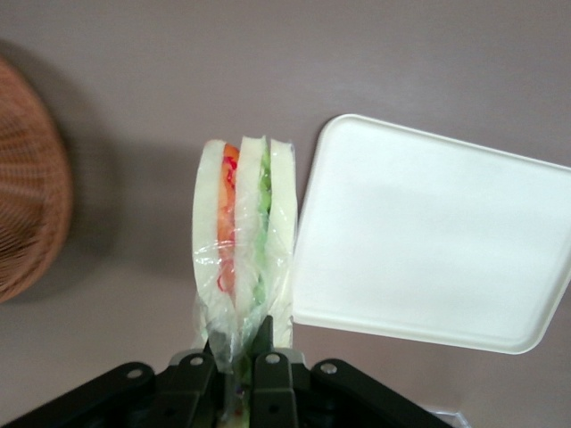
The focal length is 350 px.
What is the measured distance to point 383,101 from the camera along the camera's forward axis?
0.392 m

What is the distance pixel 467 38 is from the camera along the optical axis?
1.248ft

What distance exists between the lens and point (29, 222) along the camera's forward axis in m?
0.380

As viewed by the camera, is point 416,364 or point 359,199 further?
point 416,364

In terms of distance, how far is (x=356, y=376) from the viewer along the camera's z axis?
0.106 m

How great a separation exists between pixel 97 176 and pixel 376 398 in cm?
39.1

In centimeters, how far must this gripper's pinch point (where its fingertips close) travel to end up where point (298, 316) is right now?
30.0

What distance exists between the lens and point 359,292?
45.4cm

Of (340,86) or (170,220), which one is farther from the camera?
(170,220)

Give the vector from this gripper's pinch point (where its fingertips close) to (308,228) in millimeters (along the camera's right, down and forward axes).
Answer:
(37, -40, 259)

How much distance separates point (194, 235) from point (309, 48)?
0.307m

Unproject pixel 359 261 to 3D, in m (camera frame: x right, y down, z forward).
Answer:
(0.092, 0.055, 0.441)

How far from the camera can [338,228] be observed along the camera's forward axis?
1.401 ft

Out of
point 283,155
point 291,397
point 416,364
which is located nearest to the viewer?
point 291,397

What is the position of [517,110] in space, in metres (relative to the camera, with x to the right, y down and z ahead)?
(0.271, -0.128, 0.406)

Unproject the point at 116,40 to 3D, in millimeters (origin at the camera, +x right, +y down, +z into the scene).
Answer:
(-177, -184, 355)

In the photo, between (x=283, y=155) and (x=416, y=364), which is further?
(x=416, y=364)

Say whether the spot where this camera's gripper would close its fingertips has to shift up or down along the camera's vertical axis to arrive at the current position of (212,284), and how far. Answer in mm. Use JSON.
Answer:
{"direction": "up", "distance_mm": 27}

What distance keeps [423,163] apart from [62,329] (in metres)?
0.495

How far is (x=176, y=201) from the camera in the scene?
40.4 centimetres

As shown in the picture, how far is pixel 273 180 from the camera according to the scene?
14.8cm

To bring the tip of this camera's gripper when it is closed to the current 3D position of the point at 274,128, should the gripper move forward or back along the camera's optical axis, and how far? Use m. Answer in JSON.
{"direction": "forward", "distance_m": 0.228}

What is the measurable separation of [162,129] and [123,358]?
302 millimetres

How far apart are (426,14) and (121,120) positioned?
1.145 ft

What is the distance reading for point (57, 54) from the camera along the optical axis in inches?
13.91

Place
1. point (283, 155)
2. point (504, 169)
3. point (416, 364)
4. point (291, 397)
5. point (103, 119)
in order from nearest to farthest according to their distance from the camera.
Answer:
1. point (291, 397)
2. point (283, 155)
3. point (103, 119)
4. point (504, 169)
5. point (416, 364)

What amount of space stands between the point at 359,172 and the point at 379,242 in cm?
9.4
